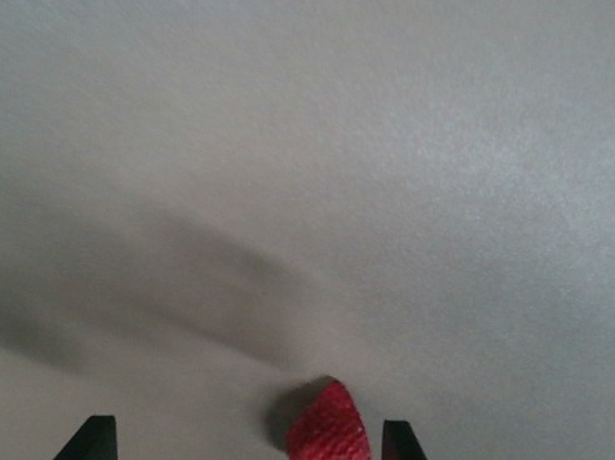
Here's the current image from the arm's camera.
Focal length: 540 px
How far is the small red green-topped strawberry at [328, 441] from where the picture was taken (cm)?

18.4 cm.

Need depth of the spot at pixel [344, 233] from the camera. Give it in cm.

18.5 cm.

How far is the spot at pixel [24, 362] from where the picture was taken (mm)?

185 mm.

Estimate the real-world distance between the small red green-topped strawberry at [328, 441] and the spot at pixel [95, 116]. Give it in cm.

13.4 cm.

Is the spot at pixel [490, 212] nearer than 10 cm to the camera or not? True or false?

False.

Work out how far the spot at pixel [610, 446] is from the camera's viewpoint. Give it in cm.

22.0 cm.

